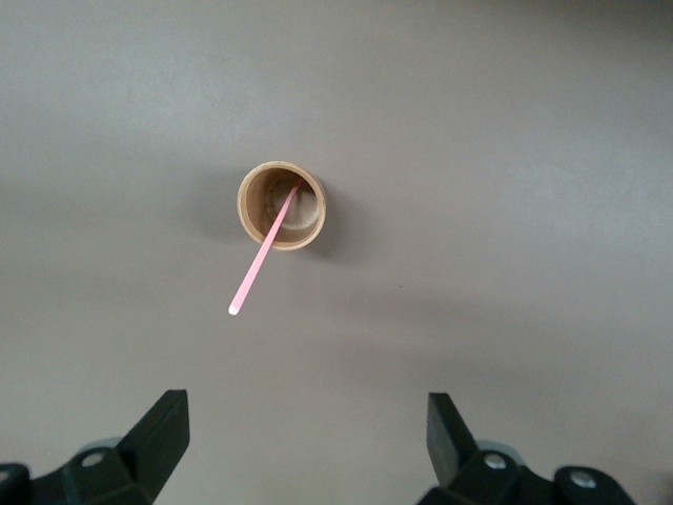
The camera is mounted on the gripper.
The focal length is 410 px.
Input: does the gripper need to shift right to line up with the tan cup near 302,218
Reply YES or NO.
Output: NO
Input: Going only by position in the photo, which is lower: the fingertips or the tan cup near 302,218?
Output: the fingertips
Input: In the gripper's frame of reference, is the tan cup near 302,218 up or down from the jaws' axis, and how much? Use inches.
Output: up by 2.5 in
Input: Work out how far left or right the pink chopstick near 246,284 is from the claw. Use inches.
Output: left by 2.5 in
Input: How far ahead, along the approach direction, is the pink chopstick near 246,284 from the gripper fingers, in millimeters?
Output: around 171 mm
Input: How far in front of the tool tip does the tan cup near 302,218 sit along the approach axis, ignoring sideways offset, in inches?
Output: around 12.9 in
